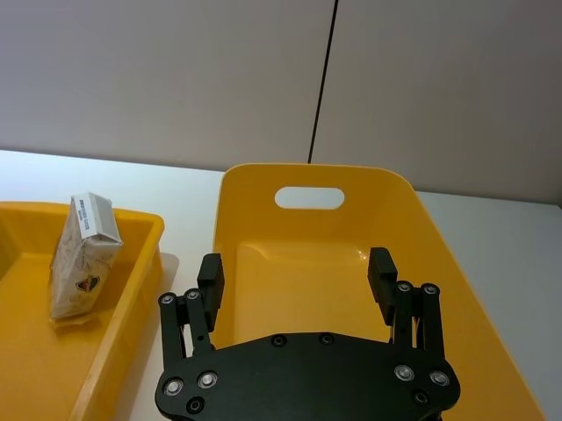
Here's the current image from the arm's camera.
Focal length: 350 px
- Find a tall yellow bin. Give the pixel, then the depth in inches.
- <307, 175>, 15 inches
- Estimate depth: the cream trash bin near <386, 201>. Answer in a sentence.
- I don't see a cream trash bin.
